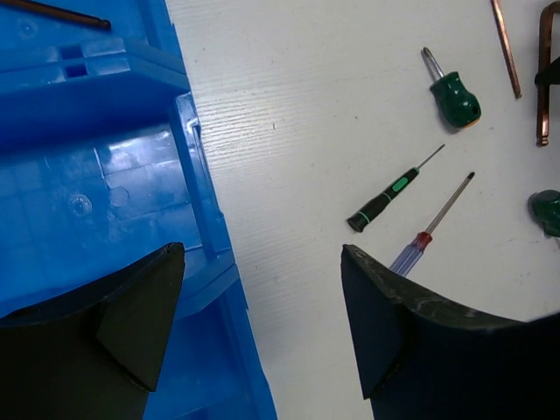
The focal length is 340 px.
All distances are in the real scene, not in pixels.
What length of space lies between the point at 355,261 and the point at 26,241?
0.289 metres

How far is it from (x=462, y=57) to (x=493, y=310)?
0.993ft

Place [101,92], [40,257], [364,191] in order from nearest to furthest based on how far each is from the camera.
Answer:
[101,92] < [40,257] < [364,191]

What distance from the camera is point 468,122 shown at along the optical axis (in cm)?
36.3

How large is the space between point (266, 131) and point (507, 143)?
299 mm

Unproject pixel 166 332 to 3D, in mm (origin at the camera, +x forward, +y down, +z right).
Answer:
(129, 45, -40)

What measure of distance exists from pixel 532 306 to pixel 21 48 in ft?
2.008

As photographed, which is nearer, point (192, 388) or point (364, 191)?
point (192, 388)

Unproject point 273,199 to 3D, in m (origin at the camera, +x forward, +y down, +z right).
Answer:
(0.340, -0.014, 0.000)

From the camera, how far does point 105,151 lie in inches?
11.81

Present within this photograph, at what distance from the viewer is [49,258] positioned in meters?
0.292

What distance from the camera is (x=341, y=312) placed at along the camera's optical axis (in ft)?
1.191

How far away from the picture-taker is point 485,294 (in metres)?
0.411

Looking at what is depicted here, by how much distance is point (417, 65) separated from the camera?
37.6 cm

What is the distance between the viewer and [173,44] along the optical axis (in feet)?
0.858

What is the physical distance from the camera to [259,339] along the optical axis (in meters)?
0.340

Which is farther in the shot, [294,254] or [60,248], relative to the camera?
[294,254]

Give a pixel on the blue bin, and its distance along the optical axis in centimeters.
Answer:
(87, 175), 29.7 centimeters
